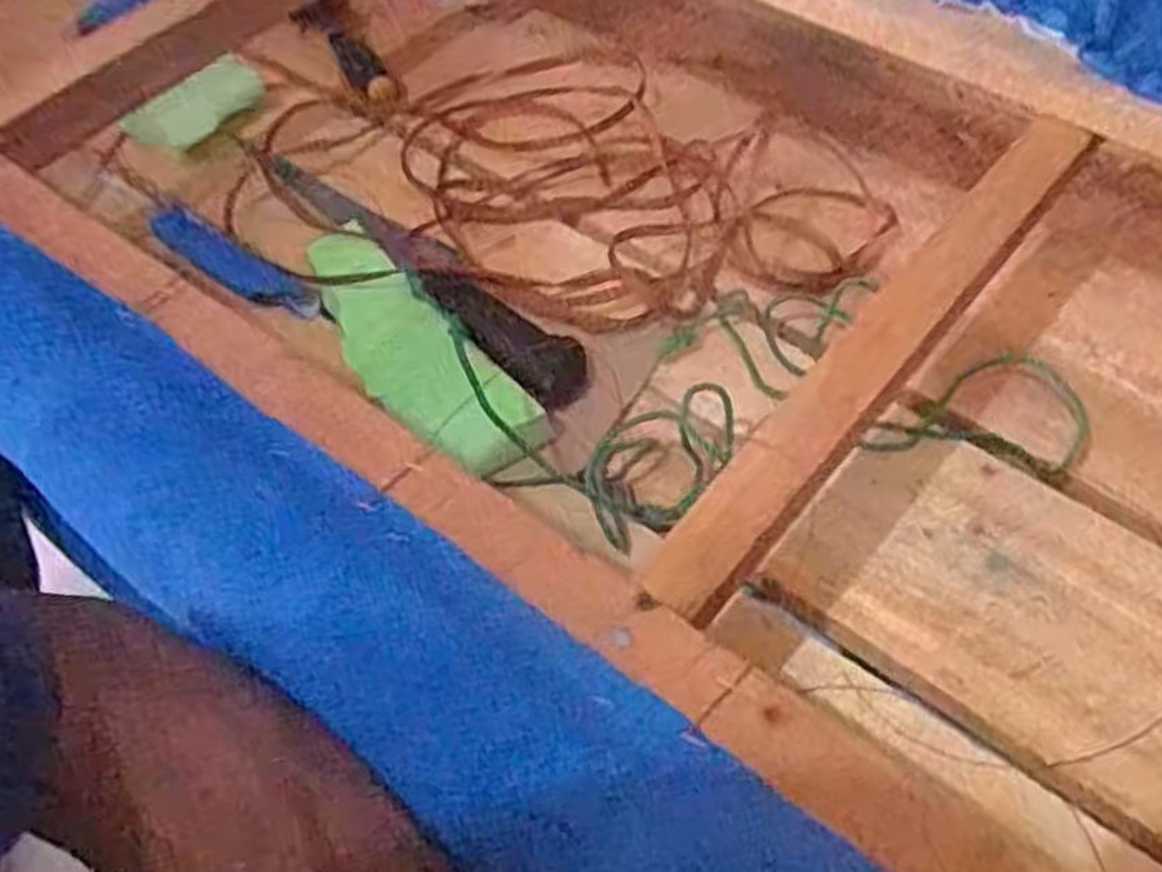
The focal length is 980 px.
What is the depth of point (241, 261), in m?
0.639
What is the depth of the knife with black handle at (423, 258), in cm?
64.5
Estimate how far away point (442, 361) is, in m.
0.555
